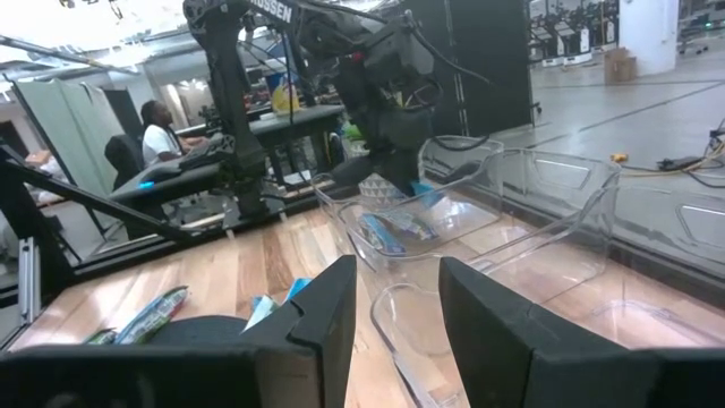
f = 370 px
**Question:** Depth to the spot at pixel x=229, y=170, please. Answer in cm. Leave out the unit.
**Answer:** 70.1

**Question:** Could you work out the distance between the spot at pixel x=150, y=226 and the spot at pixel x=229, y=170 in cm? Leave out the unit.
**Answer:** 17.9

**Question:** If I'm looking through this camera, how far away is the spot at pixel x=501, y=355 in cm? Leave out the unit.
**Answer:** 6.9

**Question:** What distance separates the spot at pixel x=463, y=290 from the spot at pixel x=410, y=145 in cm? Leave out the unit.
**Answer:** 41.7

